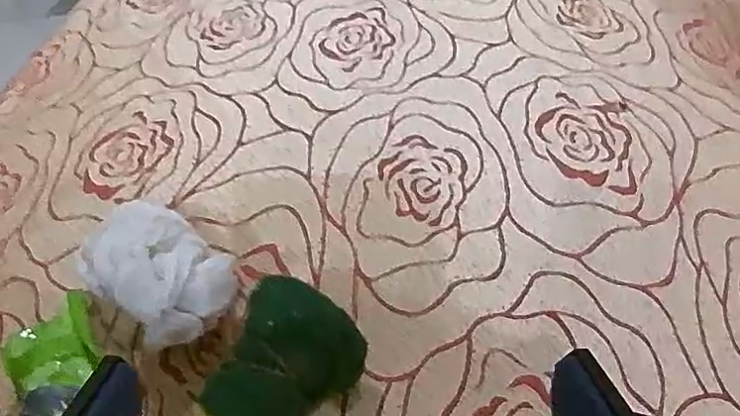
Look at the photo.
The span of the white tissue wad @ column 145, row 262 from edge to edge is 4 centimetres.
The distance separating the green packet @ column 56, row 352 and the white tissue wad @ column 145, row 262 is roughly 6 centimetres.
